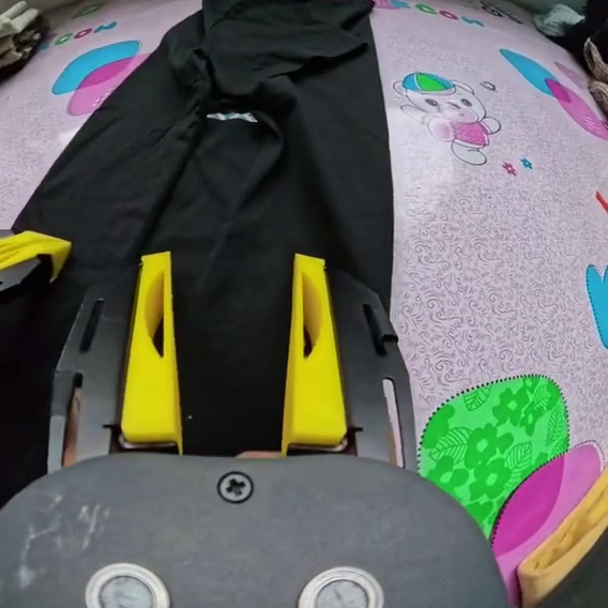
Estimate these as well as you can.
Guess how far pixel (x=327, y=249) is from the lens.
Around 0.174 m
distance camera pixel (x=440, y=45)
Around 0.277 m
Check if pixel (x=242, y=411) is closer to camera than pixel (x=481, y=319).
Yes
